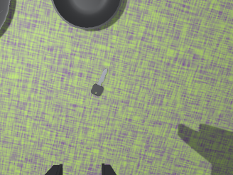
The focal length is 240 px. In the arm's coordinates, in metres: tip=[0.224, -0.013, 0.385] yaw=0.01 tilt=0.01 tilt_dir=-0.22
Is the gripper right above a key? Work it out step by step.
Key: at (98, 85)
Spot straight below the gripper: (92, 83)
Gap right in the image ≈ 0.010 m
Gap up in the image ≈ -0.003 m
Image right, in the arm's axes = (cos(yaw), sin(yaw)) = (cos(0.01), sin(0.01)) = (1.000, 0.010)
Image up, in the arm's axes = (-sin(yaw), cos(yaw)) = (-0.010, 1.000)
Move = gap right * image right + gap up * image up = 0.010 * (1.000, 0.010) + (-0.003) * (-0.010, 1.000) = (0.010, -0.003) m
New position = tip + move = (0.224, -0.013) + (0.010, -0.003) = (0.234, -0.016) m
Distance to move = sqrt(0.010^2 + (-0.003)^2) = 0.010 m
Lined up (within 0.02 m)? 0.010 < 0.02, so yes
